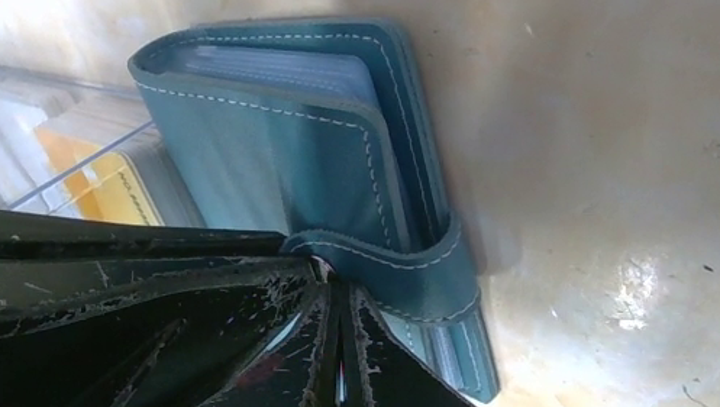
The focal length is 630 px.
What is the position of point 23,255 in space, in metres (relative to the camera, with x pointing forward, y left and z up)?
(0.103, 0.055, -0.009)

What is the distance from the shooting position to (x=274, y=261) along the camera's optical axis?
0.451 feet

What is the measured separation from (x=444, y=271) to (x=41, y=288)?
7.5 cm

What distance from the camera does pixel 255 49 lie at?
13.7cm

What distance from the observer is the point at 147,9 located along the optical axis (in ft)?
0.538

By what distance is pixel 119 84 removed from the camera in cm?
19.9

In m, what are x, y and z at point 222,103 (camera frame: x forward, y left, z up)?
(0.136, 0.030, 0.022)

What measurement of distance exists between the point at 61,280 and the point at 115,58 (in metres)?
0.113

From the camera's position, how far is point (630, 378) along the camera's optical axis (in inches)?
5.06

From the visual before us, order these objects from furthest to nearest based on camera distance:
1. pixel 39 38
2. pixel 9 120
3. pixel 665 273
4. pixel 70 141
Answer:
pixel 9 120 > pixel 39 38 > pixel 70 141 > pixel 665 273

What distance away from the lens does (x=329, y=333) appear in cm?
10.8

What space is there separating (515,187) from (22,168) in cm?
22.8

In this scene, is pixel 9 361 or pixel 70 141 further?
pixel 70 141

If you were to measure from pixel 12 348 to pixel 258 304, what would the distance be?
5.2 cm

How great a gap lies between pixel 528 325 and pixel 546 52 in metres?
0.066

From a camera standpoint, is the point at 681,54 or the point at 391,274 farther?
the point at 391,274

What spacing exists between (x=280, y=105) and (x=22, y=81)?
16.0 centimetres

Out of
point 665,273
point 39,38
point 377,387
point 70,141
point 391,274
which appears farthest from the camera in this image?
point 39,38

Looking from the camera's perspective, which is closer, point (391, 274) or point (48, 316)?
point (48, 316)

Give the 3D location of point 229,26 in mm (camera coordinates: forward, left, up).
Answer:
(142, 29, 40)

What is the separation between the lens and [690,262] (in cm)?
10.4

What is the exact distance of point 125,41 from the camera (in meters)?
0.181

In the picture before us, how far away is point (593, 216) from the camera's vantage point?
0.111 m
